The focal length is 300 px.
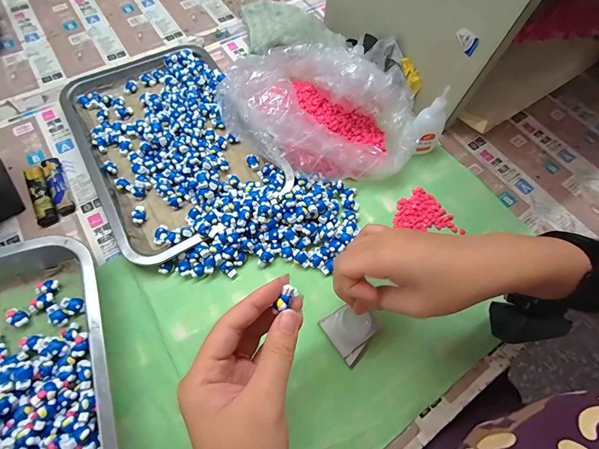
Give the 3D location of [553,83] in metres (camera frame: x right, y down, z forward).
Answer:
(0.386, -0.214, 0.451)

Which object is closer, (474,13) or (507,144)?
(474,13)

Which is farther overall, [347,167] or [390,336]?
[347,167]

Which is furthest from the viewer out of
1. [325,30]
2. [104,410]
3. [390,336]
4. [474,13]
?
[325,30]

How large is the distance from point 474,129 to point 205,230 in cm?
38.2

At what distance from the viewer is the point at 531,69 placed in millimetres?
457

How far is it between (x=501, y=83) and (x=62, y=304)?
632mm

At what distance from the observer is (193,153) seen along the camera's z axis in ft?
1.204

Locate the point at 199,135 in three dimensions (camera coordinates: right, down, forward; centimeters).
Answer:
(-12.9, -11.5, 38.3)

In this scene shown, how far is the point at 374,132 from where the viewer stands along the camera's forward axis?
0.403 m

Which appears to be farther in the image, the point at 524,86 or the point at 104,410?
the point at 524,86

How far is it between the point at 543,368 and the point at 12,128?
53.97 inches

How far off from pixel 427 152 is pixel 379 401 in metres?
0.307

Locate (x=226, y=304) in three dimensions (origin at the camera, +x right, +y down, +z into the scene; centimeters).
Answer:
(-7.7, 8.5, 31.5)

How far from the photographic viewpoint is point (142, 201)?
360 millimetres

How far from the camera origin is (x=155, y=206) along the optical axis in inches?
14.06

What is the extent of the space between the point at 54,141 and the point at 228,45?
294 mm

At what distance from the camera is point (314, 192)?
0.344m

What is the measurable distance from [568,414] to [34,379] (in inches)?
15.90

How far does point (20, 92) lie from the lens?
422 millimetres

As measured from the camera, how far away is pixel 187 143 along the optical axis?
37.0cm

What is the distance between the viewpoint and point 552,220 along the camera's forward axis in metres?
0.368

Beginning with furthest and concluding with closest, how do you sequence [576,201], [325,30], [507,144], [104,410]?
[325,30]
[507,144]
[576,201]
[104,410]
